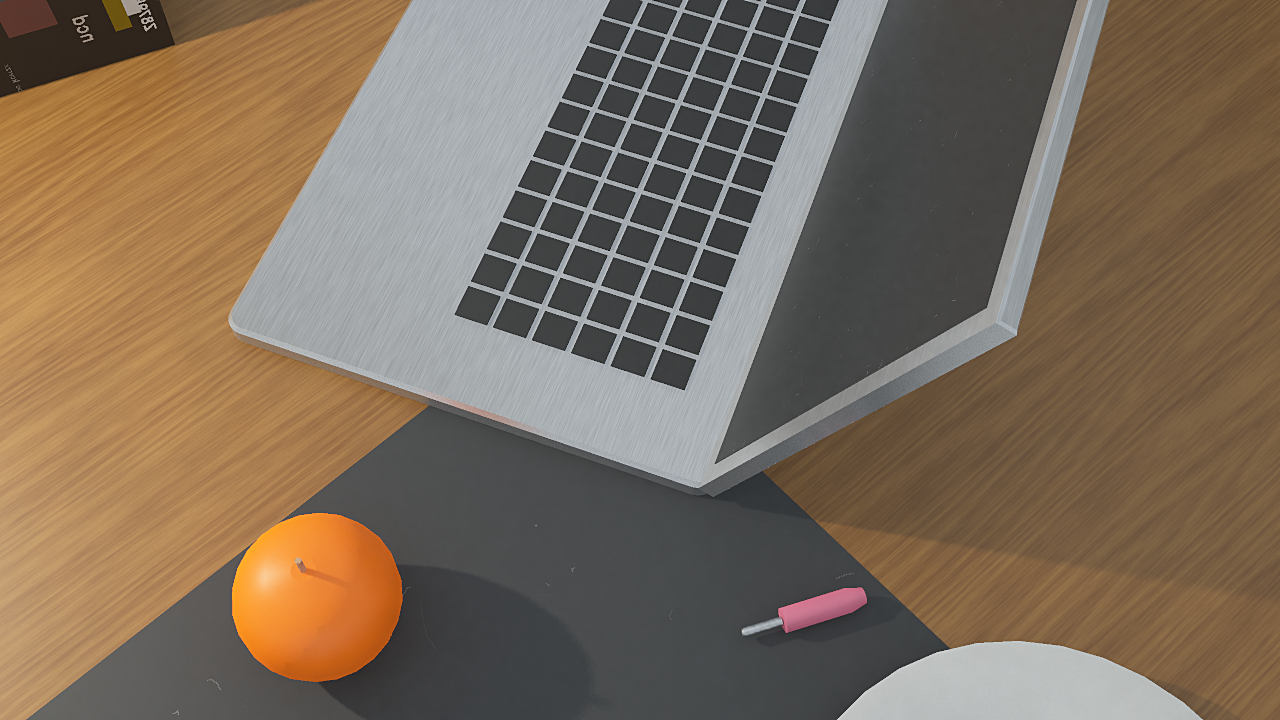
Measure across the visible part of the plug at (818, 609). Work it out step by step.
True size: about 5.4 cm
Edges: (741, 633), (865, 595)
Size in pixels = sqrt((865 - 741)^2 + (633 - 595)^2) = 130 px
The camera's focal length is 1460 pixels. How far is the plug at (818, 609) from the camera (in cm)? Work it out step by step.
Depth = focal length * true size / size in pixels = 1460 * 5.4 / 130 = 60.6 cm
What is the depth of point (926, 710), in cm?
58.0
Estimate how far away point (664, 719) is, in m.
0.589
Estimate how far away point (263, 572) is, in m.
0.555
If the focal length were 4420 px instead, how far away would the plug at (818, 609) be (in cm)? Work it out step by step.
Depth = focal length * true size / size in pixels = 4420 * 5.4 / 130 = 183.6 cm
